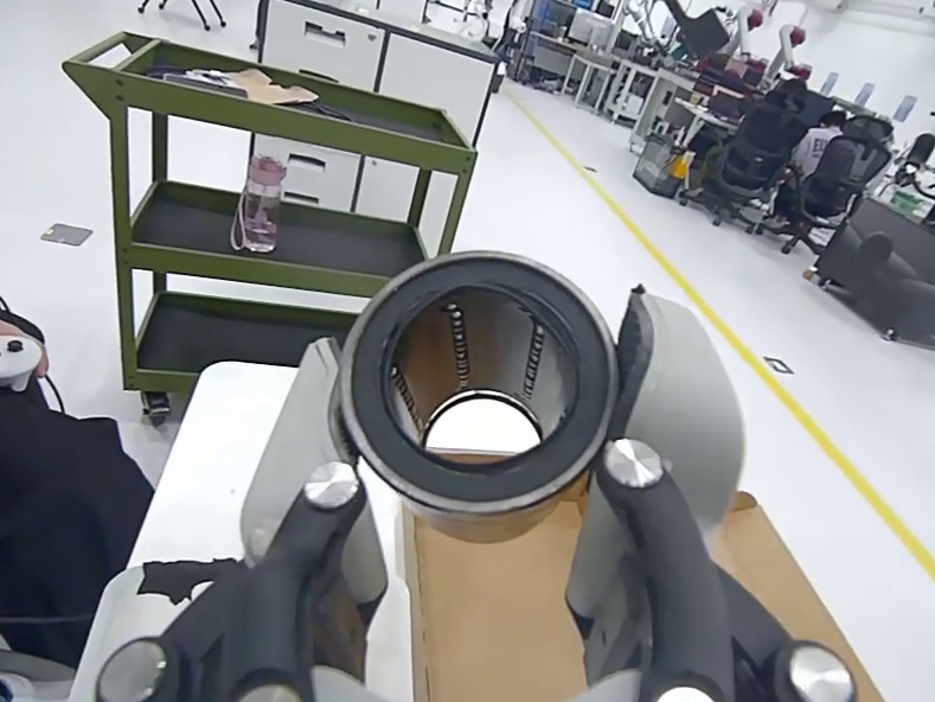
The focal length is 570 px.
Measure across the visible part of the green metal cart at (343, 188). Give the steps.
Physical span ~ 69.2 cm
Opposite edges: (114, 232), (473, 164)
Apparent span = sqrt((473 - 114)**2 + (232 - 164)**2) = 365 px
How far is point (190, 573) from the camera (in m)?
0.379
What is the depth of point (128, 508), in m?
0.545
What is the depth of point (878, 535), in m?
1.637
